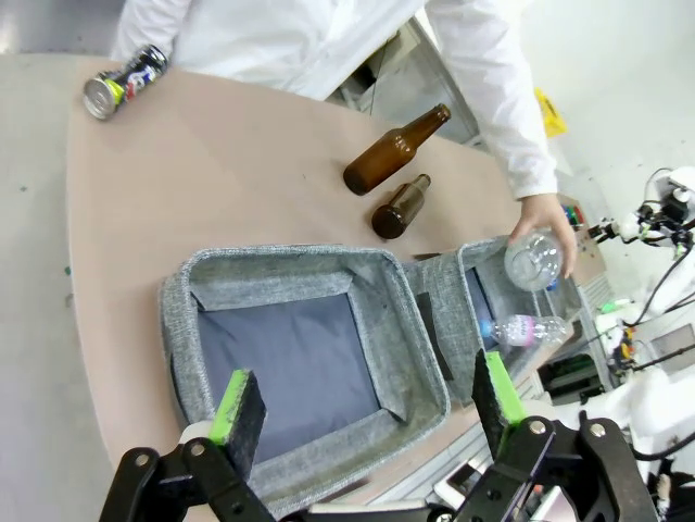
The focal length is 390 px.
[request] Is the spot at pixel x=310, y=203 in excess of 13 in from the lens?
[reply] yes
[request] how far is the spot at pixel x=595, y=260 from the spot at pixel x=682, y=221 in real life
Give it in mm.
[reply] about 1960 mm
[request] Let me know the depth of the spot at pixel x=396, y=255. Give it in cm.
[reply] about 61.8 cm
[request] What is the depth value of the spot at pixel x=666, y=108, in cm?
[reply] about 213.9 cm
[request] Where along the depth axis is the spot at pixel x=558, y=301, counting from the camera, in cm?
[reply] about 99.0 cm
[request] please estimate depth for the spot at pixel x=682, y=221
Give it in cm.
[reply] about 64.8 cm
